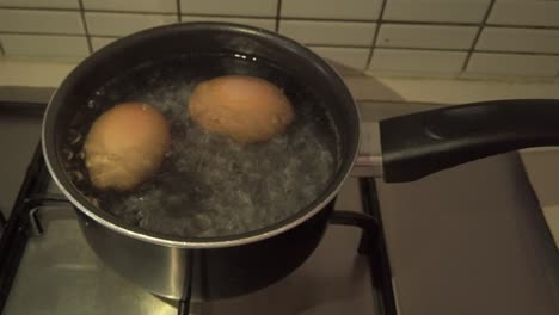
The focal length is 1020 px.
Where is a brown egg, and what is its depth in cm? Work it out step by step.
Pixel: (240, 107)
Edges: (190, 100), (293, 116)
Span in pixels = sqrt((293 - 190)^2 + (116 - 100)^2) = 104 px
True span ≈ 5.6 cm
Depth = focal length * true span / span in pixels = 1020 * 5.6 / 104 = 54.9 cm
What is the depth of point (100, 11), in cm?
60.4
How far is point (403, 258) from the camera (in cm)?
59.0
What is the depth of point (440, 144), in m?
0.51
